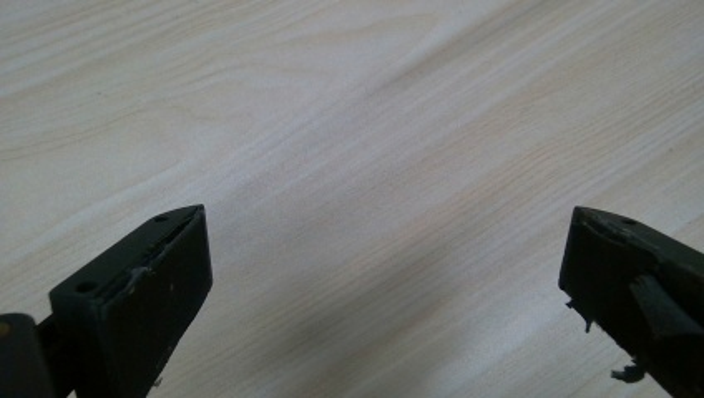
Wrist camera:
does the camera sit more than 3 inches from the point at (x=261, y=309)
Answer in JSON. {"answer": true}
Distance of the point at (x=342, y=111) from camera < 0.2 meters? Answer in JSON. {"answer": true}
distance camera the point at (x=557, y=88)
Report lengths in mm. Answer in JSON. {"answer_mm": 159}
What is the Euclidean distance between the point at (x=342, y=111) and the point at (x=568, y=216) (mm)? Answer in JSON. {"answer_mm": 101}
